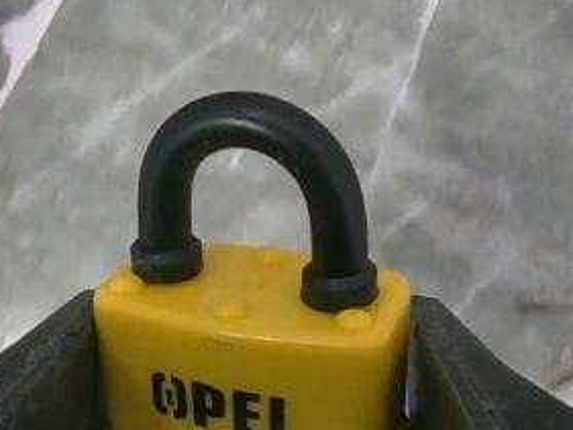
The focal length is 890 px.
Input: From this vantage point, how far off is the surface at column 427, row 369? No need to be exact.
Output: Approximately 12 cm.
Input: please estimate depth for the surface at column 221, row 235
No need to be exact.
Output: Approximately 21 cm.
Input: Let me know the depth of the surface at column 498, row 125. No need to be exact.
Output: Approximately 20 cm.
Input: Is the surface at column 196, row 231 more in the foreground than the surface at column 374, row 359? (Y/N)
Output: N.
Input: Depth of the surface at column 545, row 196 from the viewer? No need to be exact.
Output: Approximately 21 cm.
